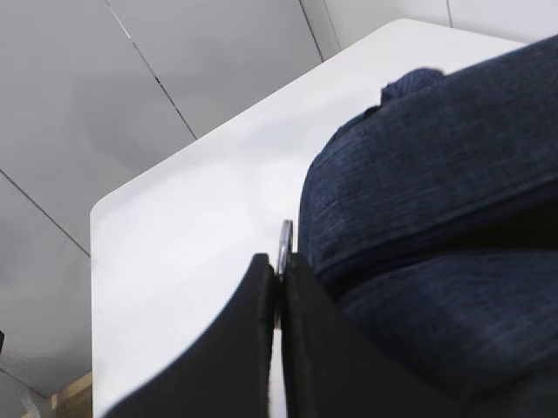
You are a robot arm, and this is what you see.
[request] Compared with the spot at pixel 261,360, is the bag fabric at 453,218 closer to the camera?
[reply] no
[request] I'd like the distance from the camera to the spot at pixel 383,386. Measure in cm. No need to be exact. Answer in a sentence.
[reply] Looking through the camera, the spot at pixel 383,386 is about 6 cm away.
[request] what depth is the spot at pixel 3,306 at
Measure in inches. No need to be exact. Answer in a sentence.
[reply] The range from the camera to the spot at pixel 3,306 is 40 in.
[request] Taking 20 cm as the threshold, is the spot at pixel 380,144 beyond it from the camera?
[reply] no
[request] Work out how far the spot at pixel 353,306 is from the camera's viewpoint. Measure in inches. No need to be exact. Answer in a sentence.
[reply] Looking through the camera, the spot at pixel 353,306 is about 5 in away.
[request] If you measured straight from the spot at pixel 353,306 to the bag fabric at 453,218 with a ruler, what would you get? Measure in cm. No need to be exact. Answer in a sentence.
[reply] Between the spot at pixel 353,306 and the bag fabric at 453,218, the distance is 4 cm.
